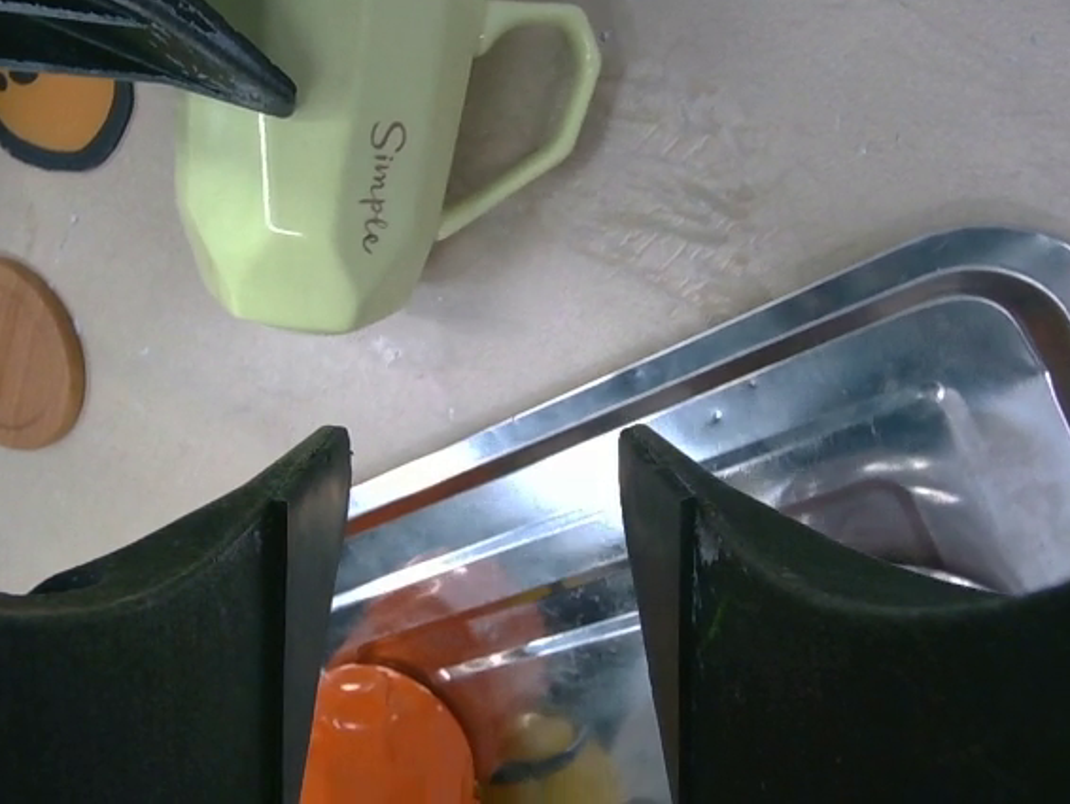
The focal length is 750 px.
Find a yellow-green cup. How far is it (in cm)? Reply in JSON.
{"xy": [314, 218], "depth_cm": 18.7}
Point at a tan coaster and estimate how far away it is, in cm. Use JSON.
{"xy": [4, 345], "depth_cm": 33.2}
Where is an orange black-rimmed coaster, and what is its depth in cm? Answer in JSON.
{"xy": [57, 122], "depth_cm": 29.7}
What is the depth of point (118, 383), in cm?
32.2
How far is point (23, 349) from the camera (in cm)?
32.8
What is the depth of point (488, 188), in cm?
23.5
